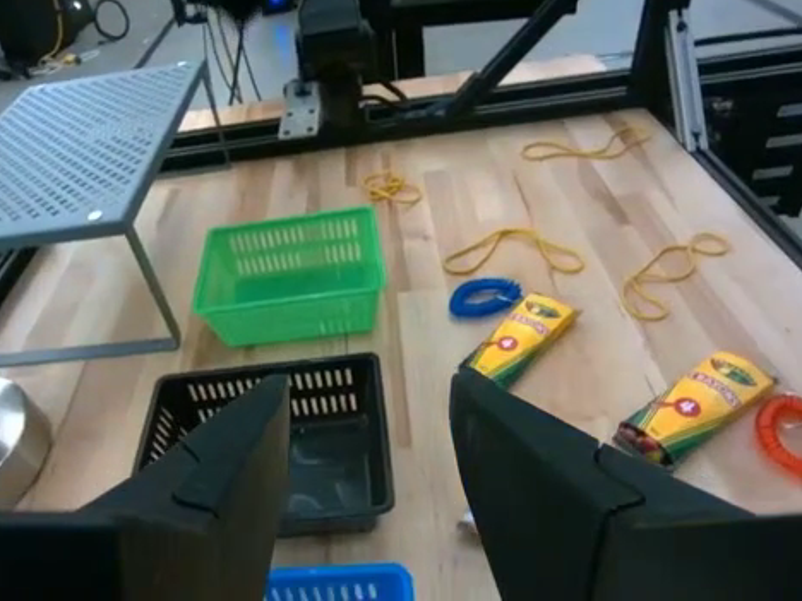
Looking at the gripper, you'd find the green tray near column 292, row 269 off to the left in this shot.
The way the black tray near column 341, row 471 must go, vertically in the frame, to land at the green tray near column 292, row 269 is up.
